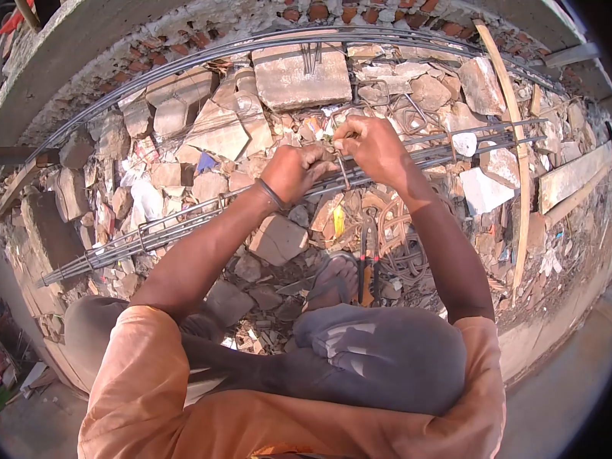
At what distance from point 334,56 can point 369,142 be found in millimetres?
259

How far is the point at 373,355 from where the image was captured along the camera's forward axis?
7.22 inches

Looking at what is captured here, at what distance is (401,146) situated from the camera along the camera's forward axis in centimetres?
27.0

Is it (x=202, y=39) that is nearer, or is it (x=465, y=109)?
(x=202, y=39)

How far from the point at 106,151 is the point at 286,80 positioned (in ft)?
1.793

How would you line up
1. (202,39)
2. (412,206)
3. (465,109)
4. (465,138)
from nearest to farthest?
(412,206) → (465,138) → (202,39) → (465,109)

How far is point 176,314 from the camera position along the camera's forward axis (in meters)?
0.246

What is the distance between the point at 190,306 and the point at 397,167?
0.312 metres

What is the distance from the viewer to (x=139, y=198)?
53.2 centimetres

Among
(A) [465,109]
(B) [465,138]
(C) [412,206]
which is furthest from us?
(A) [465,109]

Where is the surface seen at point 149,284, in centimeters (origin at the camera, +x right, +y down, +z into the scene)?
(-19.4, 7.1, 24.1)

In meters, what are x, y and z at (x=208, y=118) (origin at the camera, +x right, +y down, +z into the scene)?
(-0.218, -0.253, 0.457)

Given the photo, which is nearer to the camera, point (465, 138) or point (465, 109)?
point (465, 138)

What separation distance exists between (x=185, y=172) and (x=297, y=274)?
369mm

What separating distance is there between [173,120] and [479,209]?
75.1cm

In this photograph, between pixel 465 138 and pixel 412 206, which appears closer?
pixel 412 206

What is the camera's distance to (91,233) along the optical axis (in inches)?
21.87

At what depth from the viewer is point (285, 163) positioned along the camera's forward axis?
0.988 feet

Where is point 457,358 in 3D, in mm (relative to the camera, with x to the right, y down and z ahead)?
(135, 112, 150)

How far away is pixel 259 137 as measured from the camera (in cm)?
47.4

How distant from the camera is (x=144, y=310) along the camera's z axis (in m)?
0.211

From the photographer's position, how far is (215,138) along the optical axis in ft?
1.549

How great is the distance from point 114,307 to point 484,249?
83.9 cm
